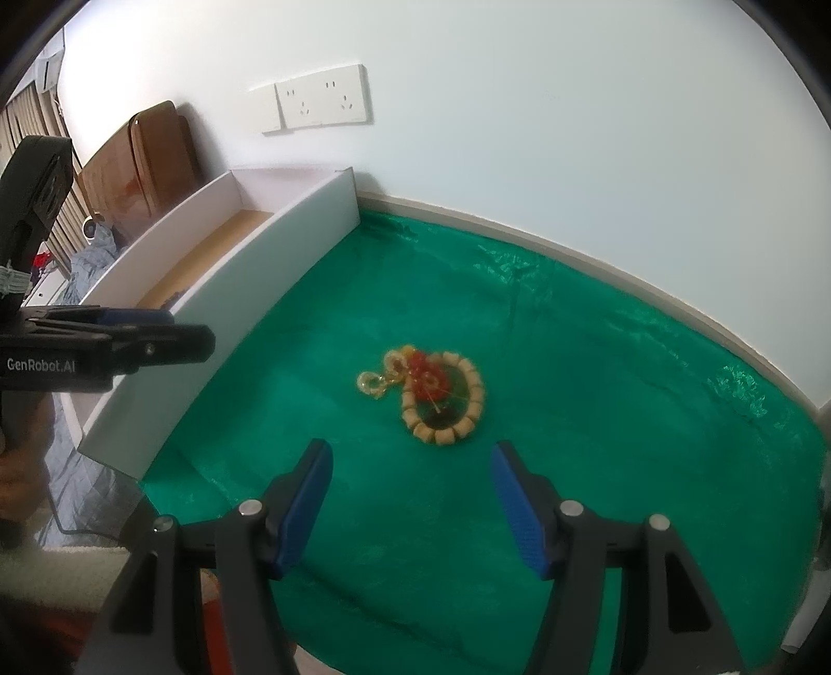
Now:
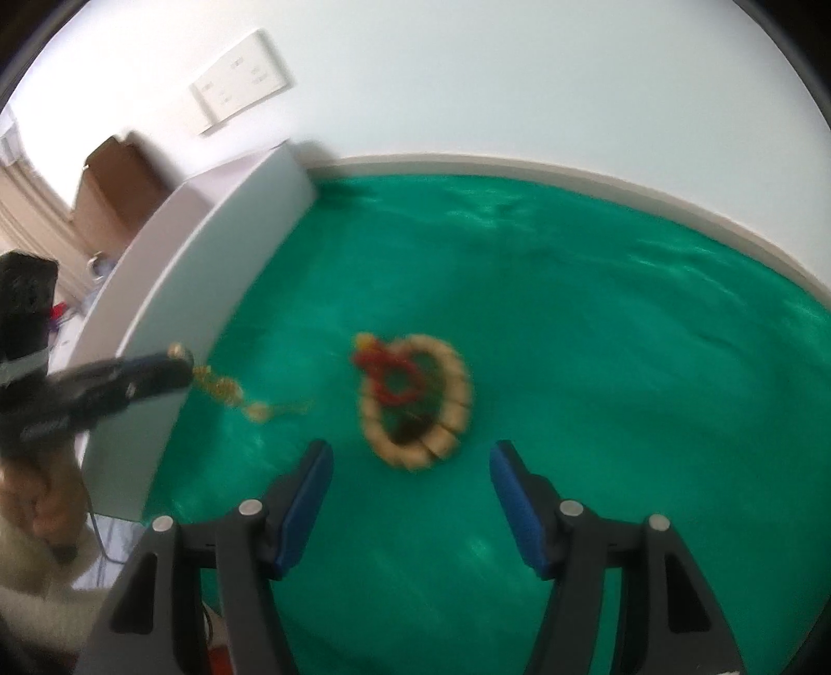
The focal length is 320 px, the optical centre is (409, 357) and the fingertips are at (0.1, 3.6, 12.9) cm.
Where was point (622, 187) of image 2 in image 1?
[606, 269]
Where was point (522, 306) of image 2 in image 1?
[523, 345]
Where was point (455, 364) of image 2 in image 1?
[476, 377]
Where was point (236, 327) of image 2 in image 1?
[274, 321]
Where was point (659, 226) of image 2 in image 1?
[628, 301]
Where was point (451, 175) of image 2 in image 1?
[479, 235]
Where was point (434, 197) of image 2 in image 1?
[464, 249]
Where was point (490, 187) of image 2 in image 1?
[508, 251]
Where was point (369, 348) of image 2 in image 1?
[412, 356]
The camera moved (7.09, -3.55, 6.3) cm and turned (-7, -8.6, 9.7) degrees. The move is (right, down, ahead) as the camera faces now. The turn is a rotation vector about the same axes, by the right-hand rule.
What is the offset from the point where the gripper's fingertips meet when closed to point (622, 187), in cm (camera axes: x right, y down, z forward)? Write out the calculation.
Same point in image 1: (606, 269)
Lens distortion: too large to triangulate
Depth ≈ 20.0 cm
Right of the camera ≈ 18.4 cm
Down from the camera ≈ -14.6 cm
Offset = (right, down, depth) − fingertips = (18.4, -14.6, 20.0) − (0.1, 3.6, 12.9) = (18.3, -18.2, 7.1) cm
Between the fingers? no
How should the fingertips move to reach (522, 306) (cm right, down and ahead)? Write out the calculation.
Same point in image 1: (523, 345)
Lens distortion: small
With the camera's turn undone = (523, 345) rotated by (7, 8.6, -9.7) degrees = (575, 278)
Disparity in x = 575 − 522 = 53 px
Pixels from centre = 575 − 409 = 166 px
Depth = (focal length × move right − pixels from centre × move ahead) ÷ disparity = (320 × 7.09 − 166 × 6.3) ÷ 53 = (2268.8 − 1045.8) ÷ 53 = 1223 ÷ 53 = 23.1 cm
Right of the camera ≈ 8.6 cm
Down from the camera ≈ -3.9 cm
Offset = (right, down, depth) − fingertips = (8.6, -3.9, 23.1) − (0.1, 3.6, 12.9) = (8.5, -7.5, 10.2) cm
Between the fingers? no
